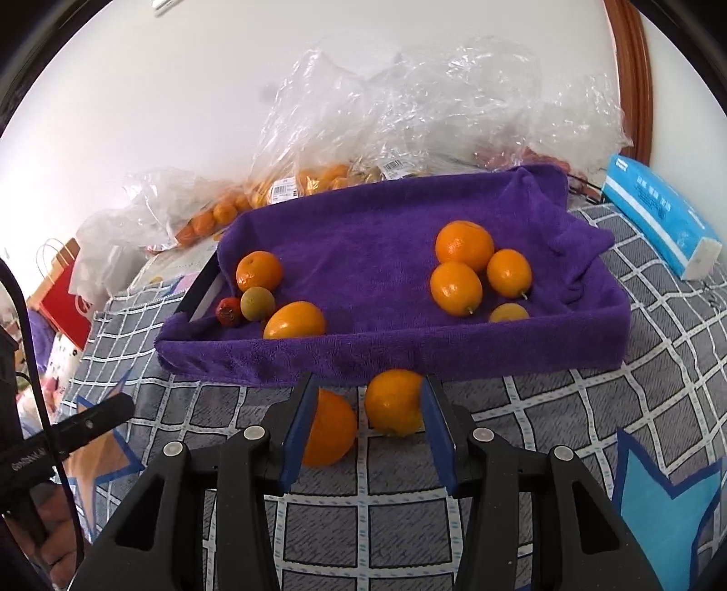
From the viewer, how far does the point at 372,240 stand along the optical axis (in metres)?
0.256

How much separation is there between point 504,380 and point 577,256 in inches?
4.14

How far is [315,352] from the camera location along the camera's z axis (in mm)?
144

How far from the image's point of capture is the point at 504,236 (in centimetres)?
22.2

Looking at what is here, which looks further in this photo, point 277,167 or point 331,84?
point 277,167

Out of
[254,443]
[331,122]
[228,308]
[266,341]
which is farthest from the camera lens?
[331,122]

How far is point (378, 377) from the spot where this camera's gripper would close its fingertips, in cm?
0.6

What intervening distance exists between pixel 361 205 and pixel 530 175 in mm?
188

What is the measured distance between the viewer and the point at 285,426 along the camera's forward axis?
0.079 meters

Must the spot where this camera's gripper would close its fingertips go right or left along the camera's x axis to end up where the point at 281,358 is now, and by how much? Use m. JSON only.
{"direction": "left", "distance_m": 0.049}

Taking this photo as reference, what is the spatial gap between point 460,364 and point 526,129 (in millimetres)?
289

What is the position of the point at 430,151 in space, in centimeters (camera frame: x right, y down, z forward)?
(7.1, -18.6, 28.5)

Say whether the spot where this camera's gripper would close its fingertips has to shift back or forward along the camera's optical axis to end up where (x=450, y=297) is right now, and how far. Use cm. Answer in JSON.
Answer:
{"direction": "forward", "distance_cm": 3.4}

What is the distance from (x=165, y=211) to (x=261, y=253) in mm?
221

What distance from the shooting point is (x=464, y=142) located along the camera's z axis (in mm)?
272

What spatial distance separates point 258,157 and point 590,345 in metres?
0.445

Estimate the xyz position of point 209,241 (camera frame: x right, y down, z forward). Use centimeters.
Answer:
(-24.0, -10.3, 36.3)

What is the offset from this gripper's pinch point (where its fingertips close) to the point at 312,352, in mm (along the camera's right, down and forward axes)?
(-31, -14, 15)

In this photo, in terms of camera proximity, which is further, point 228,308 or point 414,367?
point 228,308

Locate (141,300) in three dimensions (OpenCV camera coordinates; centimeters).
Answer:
(-31.7, -1.3, 29.6)

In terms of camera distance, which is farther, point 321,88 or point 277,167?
point 277,167

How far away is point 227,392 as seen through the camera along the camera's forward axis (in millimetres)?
172

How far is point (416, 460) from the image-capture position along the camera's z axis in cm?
12.3

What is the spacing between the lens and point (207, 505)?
11.3 centimetres

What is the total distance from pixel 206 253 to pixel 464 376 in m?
0.357

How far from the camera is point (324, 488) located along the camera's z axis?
12.0 centimetres

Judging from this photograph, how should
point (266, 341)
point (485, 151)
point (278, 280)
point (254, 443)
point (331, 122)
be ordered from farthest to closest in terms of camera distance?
point (331, 122), point (485, 151), point (278, 280), point (266, 341), point (254, 443)
